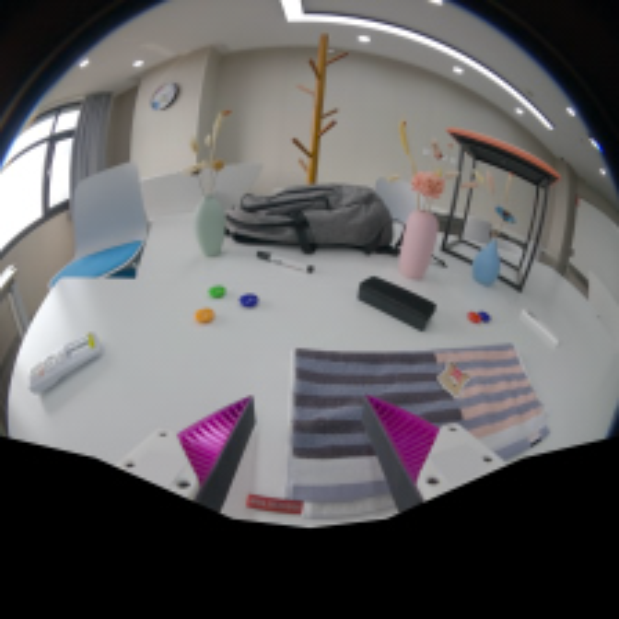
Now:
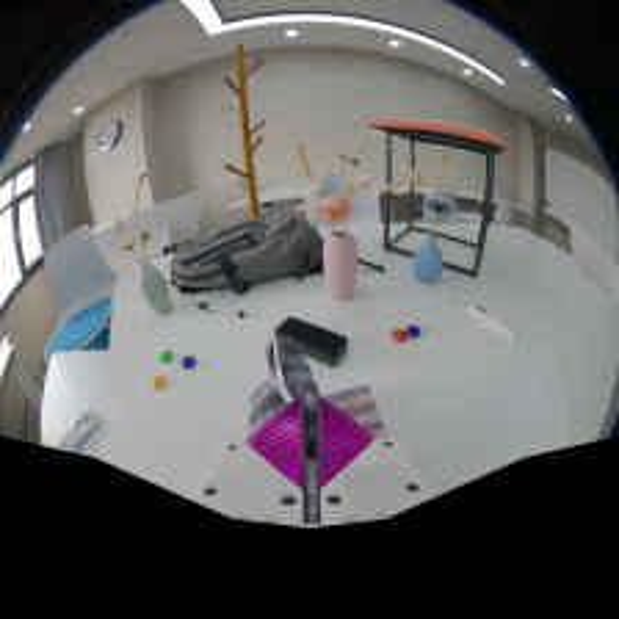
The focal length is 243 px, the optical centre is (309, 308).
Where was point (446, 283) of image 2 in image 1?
[498, 289]
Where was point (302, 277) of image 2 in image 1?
[370, 253]
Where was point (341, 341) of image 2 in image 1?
[430, 307]
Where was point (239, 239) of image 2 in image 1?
[313, 199]
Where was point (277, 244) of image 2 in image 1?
[354, 212]
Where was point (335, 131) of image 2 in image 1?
[389, 142]
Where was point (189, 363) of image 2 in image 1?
[247, 302]
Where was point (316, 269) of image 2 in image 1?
[383, 249]
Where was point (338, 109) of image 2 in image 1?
[395, 121]
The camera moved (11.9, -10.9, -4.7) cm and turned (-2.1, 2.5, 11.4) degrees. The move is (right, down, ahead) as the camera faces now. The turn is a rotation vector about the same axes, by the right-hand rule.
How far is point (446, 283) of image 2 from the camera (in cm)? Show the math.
In image 1: (498, 289)
Lens distortion: too large to triangulate
Estimated depth ≈ 60.5 cm
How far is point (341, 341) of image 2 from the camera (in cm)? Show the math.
In image 1: (430, 307)
Lens distortion: too large to triangulate
Estimated depth ≈ 40.5 cm
